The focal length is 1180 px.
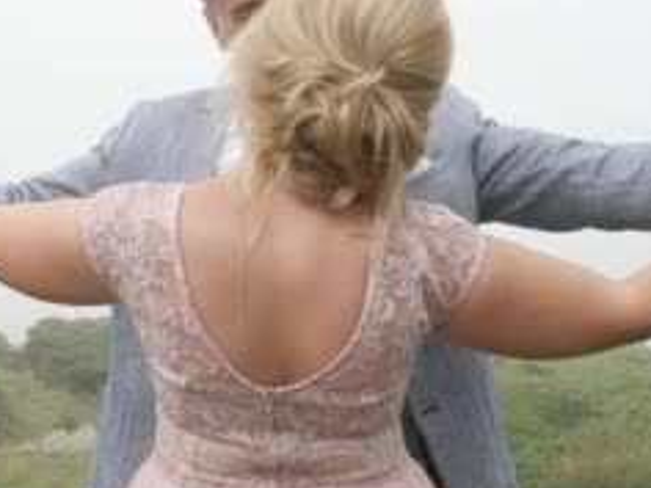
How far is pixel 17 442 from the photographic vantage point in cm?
714

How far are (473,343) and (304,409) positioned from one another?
11.4 inches

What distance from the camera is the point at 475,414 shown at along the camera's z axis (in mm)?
2691

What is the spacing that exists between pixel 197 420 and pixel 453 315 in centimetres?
47

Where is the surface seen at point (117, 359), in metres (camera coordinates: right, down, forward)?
(-0.48, 0.27, 2.69)

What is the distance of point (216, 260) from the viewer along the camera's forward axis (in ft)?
6.07

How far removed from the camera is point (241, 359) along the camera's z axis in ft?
6.27

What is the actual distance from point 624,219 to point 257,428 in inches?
40.1

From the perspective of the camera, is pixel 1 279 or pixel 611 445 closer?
pixel 1 279

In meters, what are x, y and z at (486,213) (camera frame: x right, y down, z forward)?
(0.35, -0.07, 2.73)

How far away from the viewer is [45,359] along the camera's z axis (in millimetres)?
9015

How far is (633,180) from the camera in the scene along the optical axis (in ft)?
8.41

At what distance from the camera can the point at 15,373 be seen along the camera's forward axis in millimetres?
8525

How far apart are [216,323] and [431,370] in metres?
0.83

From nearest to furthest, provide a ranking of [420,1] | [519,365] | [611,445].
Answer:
[420,1] → [611,445] → [519,365]

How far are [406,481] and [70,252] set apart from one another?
760mm

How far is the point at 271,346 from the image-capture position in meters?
1.90

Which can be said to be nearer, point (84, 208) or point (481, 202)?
point (84, 208)

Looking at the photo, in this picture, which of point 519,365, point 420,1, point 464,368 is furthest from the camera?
point 519,365

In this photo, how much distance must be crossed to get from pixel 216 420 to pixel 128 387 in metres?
0.71

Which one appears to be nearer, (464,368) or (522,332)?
(522,332)

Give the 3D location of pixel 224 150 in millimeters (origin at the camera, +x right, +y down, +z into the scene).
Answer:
(-221, -206, 2597)

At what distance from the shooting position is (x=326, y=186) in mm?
1818
